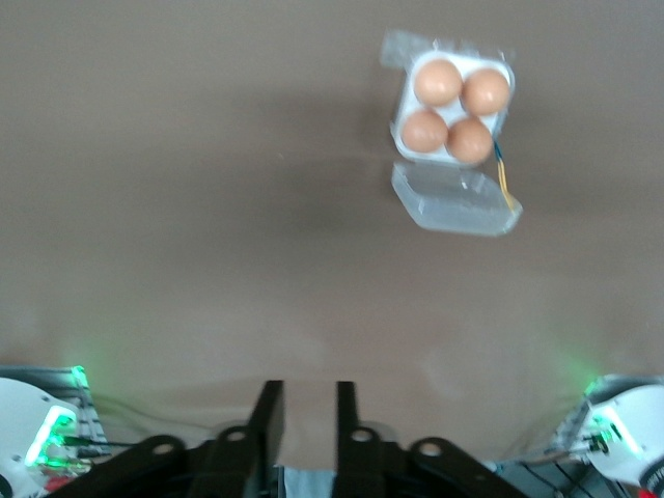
Q: How far is the surface at (61, 187) from me, looking through this camera in inches? Number only.
A: 16.4
Q: Measure the straight-line distance from the surface at (400, 396) to the surface at (123, 125). Measure in inches. Number only.
A: 22.7
Q: i need the depth for the surface at (505, 355)
Measure in inches. Number only.
A: 25.8
Q: Estimate how far the surface at (61, 187) lies from the surface at (505, 355) in the physical scene. Measure in inches. Number only.
A: 25.9
Q: Say the depth of the surface at (368, 448). Measure in inches. Number only.
A: 4.4
Q: Estimate the camera's range to the surface at (400, 396). Measure in inches. Number only.
A: 27.2
